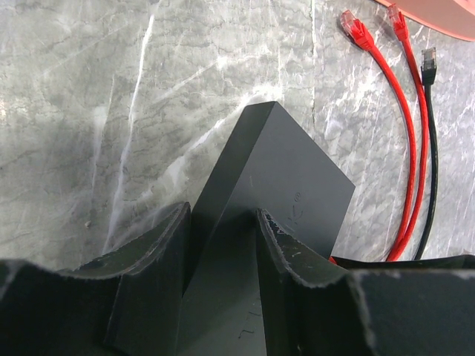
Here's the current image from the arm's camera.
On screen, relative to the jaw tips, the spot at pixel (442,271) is lower.
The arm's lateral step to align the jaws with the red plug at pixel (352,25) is 0.095m right.
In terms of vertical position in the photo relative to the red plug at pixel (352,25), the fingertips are further down.
